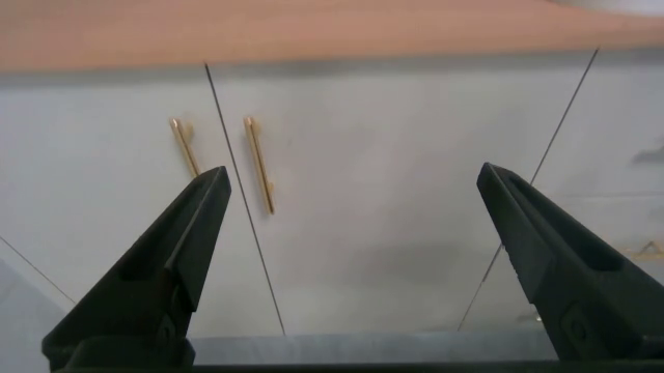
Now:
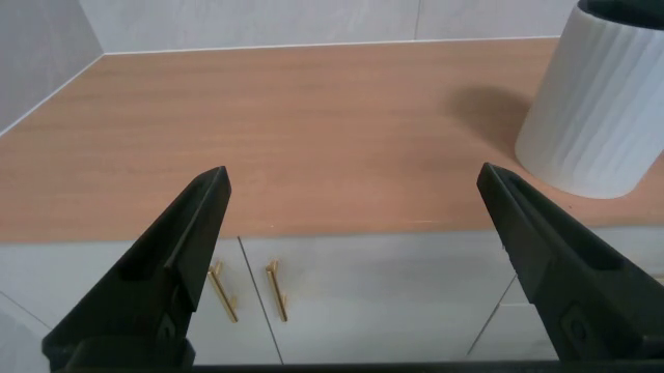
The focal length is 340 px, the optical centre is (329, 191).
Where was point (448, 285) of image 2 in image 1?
[468, 163]
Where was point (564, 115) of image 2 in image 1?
out of view
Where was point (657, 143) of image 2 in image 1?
out of view
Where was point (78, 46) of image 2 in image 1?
out of view
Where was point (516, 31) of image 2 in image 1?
out of view
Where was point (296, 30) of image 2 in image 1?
out of view
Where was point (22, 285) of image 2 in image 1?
out of view
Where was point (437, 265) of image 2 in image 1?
[455, 124]
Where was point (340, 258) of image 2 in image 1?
[334, 101]
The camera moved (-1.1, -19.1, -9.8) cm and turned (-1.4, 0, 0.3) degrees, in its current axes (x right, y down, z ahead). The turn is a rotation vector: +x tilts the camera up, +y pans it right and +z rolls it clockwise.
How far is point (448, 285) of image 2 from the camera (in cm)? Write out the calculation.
Match in image 1: (468, 163)
Lens distortion: small
Without the rotation = (468, 163) rotated by (1.4, 0, -0.3) degrees = (468, 154)
Shift in y = 154 - 285 = -131 px
Pixels from centre = 154 - 191 = -37 px
Depth = (focal length · move down - pixels from centre · move ahead) / shift = (340 · (-19.1) - (-37) · (-9.8)) / (-131) = (-6494 - 362.6) / (-131) = -6856.6 / (-131) = 52.3 cm
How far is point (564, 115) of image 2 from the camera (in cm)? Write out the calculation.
Match in image 1: out of view, so can't triangulate
Estimated depth ≈ 37.8 cm
